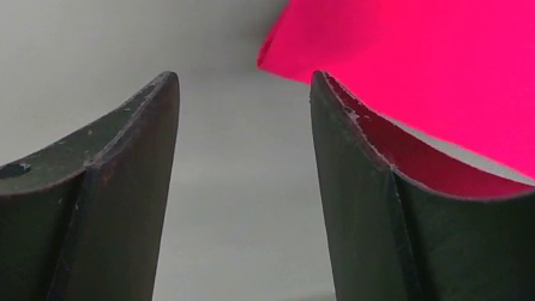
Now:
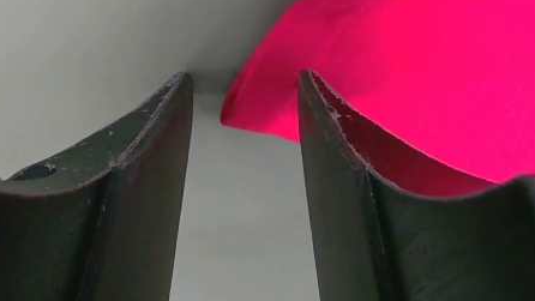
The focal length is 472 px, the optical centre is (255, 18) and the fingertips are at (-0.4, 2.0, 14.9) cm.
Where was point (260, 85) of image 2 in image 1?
[292, 33]
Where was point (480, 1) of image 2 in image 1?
out of view
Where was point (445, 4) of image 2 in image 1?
out of view
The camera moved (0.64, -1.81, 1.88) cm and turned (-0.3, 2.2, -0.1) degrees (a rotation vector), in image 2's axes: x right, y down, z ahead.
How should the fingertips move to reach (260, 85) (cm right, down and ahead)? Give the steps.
In image 1: (292, 33)
Lens distortion: small
Without the rotation = (292, 33) rotated by (0.3, -2.2, 0.1) degrees = (274, 31)
Shift in y = 31 - 85 = -54 px
Pixels from centre = 31 - 18 = 13 px
Depth = (focal length * move down - pixels from centre * move ahead) / shift = (472 * (-1.81) - 13 * 1.88) / (-54) = (-854.32 - 24.44) / (-54) = -878.76 / (-54) = 16.3 cm
Right of the camera = (x - centre x) * depth / focal length = (260 - 255) * 16.3 / 472 = 0.2 cm
Down from the camera = (y - centre y) * depth / focal length = (85 - 18) * 16.3 / 472 = 2.3 cm
From the fingertips = (right, down, depth) - fingertips = (0.2, 2.3, 16.3) - (-0.4, 2.0, 14.9) = (0.6, 0.3, 1.4) cm
Between the fingers? maybe
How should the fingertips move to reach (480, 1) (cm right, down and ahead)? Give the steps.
In image 1: out of view, so can't triangulate
Estimated depth: about 15.1 cm
Right of the camera = (x - centre x) * depth / focal length = (480 - 255) * 15.1 / 472 = 7.2 cm
Down from the camera = (y - centre y) * depth / focal length = (1 - 18) * 15.1 / 472 = -0.5 cm
From the fingertips = (right, down, depth) - fingertips = (7.2, -0.5, 15.1) - (-0.4, 2.0, 14.9) = (7.6, -2.5, 0.2) cm
Between the fingers? no
